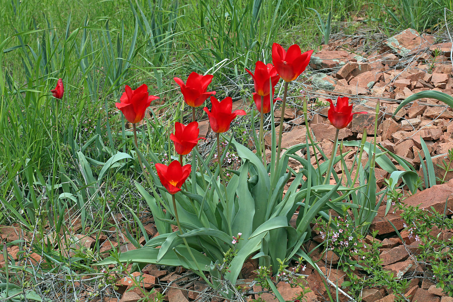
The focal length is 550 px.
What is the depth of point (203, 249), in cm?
94.2
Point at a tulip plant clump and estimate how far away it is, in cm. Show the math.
Position in the image: (249, 186)
Opposite edges: (168, 263), (311, 50)
Size in pixels = sqrt((311 - 168)^2 + (263 - 50)^2) = 257 px
True size: about 42.6 cm
Depth = focal length * true size / size in pixels = 550 * 42.6 / 257 = 91.2 cm
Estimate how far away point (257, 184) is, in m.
0.95
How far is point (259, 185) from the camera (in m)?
0.94
